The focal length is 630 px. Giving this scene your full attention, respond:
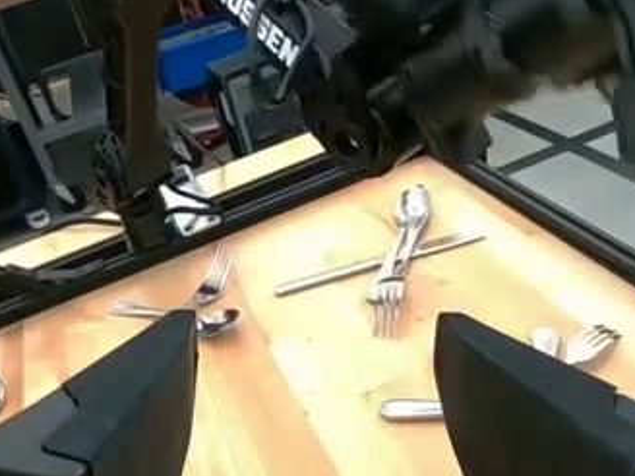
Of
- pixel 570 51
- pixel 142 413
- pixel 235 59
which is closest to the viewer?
pixel 142 413

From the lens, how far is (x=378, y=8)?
1.060 ft

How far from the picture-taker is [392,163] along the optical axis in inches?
14.73

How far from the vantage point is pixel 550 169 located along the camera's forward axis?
7.524ft

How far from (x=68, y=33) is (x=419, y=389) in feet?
11.507

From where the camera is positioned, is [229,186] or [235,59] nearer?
[229,186]

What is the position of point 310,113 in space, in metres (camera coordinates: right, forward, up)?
(-0.005, 0.387, 0.077)

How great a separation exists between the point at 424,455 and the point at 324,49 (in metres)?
0.291

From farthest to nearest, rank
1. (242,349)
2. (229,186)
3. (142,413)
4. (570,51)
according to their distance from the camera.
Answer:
(229,186) → (242,349) → (570,51) → (142,413)

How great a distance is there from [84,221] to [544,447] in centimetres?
85.5

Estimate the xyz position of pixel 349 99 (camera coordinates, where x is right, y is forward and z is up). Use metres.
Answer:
(0.017, 0.356, 0.078)

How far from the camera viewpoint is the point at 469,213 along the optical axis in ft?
2.275

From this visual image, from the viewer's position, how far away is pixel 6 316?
2.256 feet

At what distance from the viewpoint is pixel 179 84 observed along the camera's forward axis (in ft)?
8.938

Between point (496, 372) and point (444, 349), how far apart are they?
0.064 feet

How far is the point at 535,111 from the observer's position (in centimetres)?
268.5

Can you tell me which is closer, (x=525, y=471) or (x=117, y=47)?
(x=525, y=471)

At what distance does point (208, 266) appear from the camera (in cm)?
71.4

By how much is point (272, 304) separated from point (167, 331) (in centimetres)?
54.2

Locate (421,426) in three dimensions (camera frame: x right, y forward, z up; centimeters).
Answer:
(7.6, 48.0, -14.1)

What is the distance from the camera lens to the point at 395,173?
2.618 ft

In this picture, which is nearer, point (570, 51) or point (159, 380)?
point (159, 380)

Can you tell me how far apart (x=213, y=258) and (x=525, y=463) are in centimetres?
65.7
